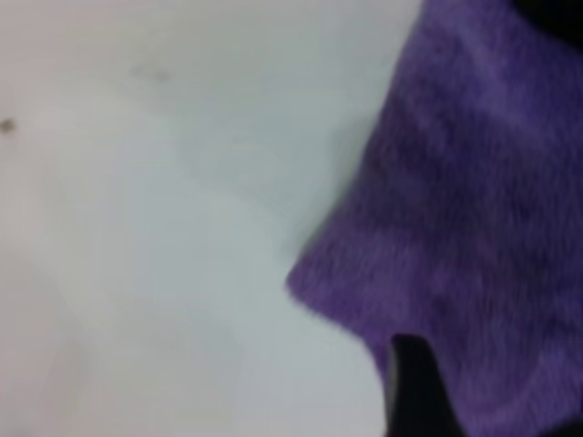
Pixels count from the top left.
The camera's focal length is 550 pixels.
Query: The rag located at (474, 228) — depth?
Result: about 5.1 in
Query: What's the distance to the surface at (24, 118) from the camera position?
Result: about 6.2 in
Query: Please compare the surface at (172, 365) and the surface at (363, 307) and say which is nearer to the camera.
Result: the surface at (363, 307)
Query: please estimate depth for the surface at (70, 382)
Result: about 9.6 in
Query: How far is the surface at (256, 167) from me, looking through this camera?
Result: about 5.7 in
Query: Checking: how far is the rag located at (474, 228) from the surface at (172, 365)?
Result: about 5.2 in
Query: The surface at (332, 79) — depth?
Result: about 4.9 in
